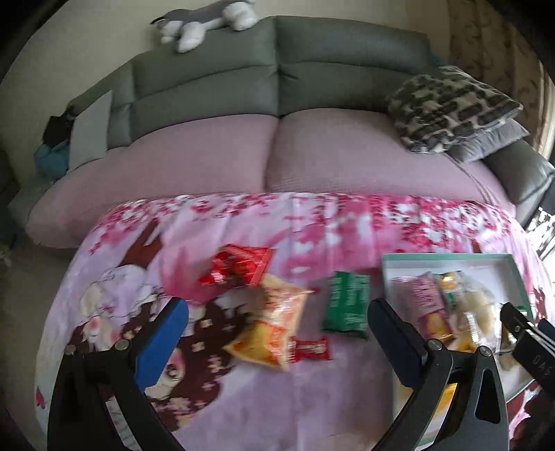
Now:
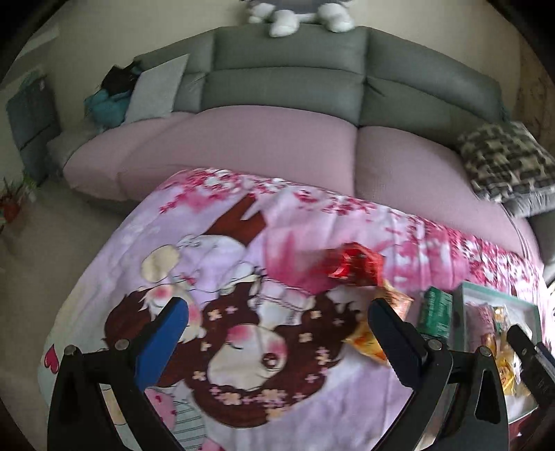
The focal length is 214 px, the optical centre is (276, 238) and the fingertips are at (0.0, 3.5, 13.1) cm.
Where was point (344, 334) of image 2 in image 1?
[226, 341]
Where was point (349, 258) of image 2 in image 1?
[221, 262]
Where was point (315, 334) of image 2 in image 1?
[207, 342]
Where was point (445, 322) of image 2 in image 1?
[358, 310]
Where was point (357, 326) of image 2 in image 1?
[241, 331]
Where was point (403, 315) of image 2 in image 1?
[293, 314]
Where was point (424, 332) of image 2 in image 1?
[328, 329]
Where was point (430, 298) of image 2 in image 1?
[334, 285]
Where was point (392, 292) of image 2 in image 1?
[272, 290]
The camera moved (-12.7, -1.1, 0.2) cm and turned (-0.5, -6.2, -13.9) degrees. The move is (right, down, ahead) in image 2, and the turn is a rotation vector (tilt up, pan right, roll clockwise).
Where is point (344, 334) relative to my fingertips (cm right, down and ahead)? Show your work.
In image 1: (226, 341)
Lens distortion: too large to triangulate
Estimated depth ≈ 22.2 cm
Right of the camera ≈ 7.9 cm
Down from the camera ≈ 11.1 cm
From the fingertips = (right, down, depth) - fingertips = (7.9, 11.1, 22.2) - (0.0, 3.5, 13.1) = (7.9, 7.6, 9.1) cm
Is that point where the fingertips would close? no
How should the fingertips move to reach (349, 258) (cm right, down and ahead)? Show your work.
In image 1: (221, 262)
Lens distortion: small
With the camera's turn undone = (221, 262) rotated by (0.5, 6.2, 13.9) degrees = (241, 249)
Shift in x = 241 - 349 = -108 px
Pixels from centre = 241 - 276 = -35 px
Depth = (focal length * move right - pixels from centre * move ahead) / shift = (214 * (-12.7) - (-35) * 0.2) / (-108) = (-2717.8 - (-7)) / (-108) = -2710.8 / (-108) = 25.1 cm
Right of the camera ≈ 8.9 cm
Down from the camera ≈ 2.4 cm
From the fingertips = (right, down, depth) - fingertips = (8.9, 2.4, 25.1) - (0.0, 3.5, 13.1) = (8.9, -1.1, 12.0) cm
Is that point where the fingertips would close? no
